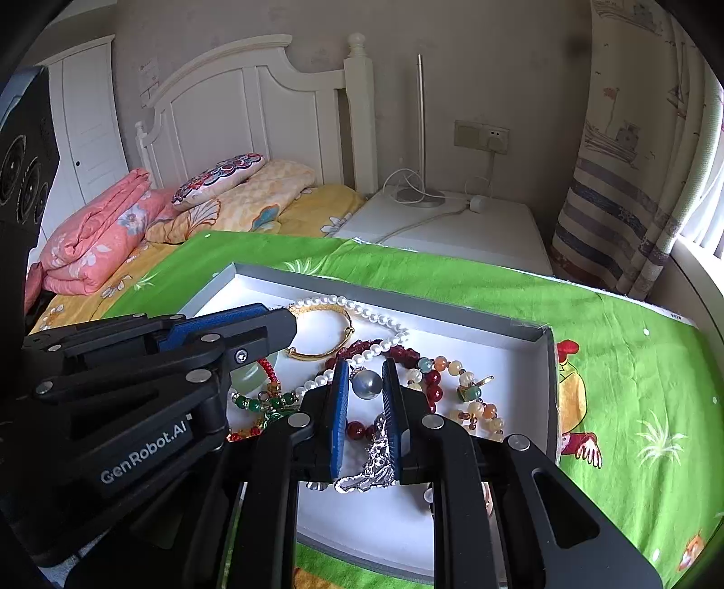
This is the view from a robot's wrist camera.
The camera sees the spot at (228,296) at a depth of 25.5 centimetres.
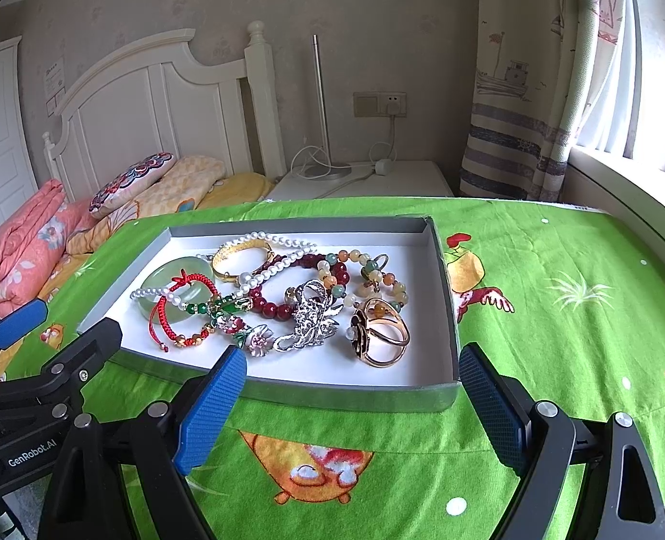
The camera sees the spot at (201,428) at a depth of 6.9 centimetres.
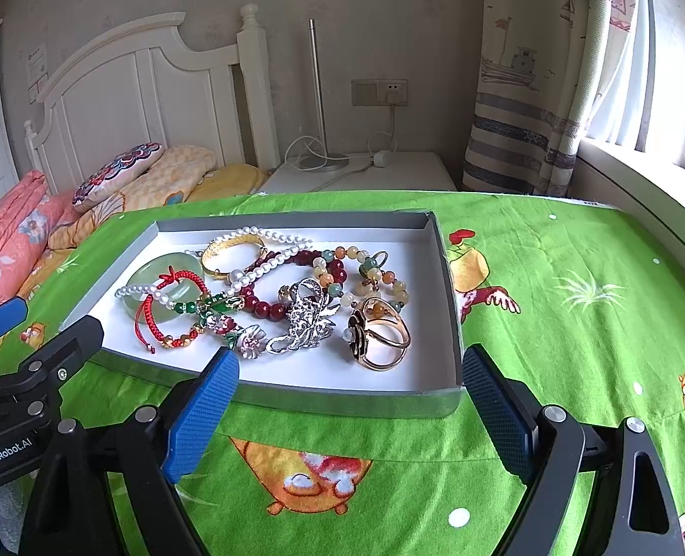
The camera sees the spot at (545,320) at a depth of 18.8 centimetres.
